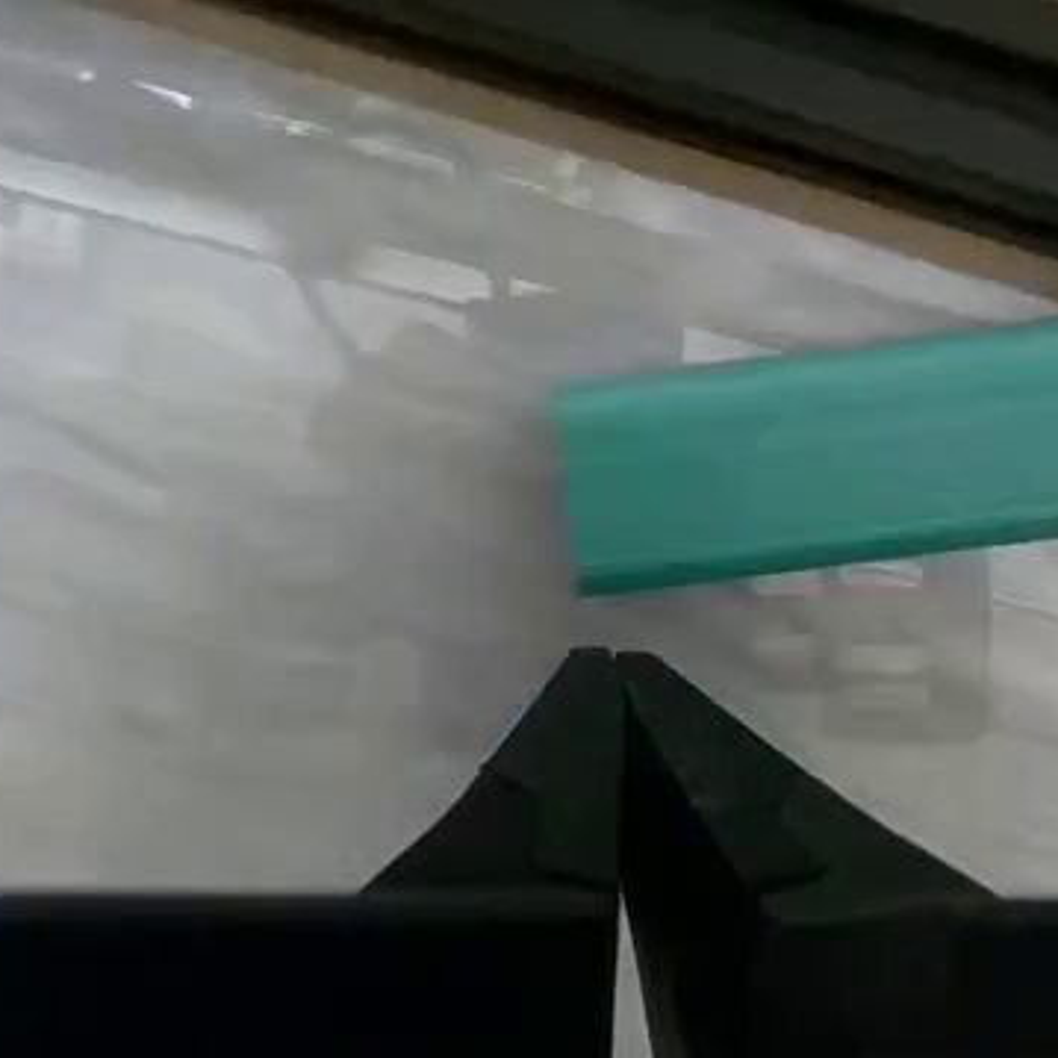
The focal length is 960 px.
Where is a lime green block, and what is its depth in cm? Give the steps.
Location: (1056, 428)
Edge pixels: (897, 346), (923, 551)
Apparent span = sqrt((923 - 897)**2 + (551 - 346)**2) = 207 px
Real span ~ 2.3 cm
Distance from the camera = focal length * real span / apparent span = 960 * 2.3 / 207 = 10.7 cm
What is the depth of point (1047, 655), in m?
0.13
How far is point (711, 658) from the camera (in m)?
0.13
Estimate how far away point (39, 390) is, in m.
0.12
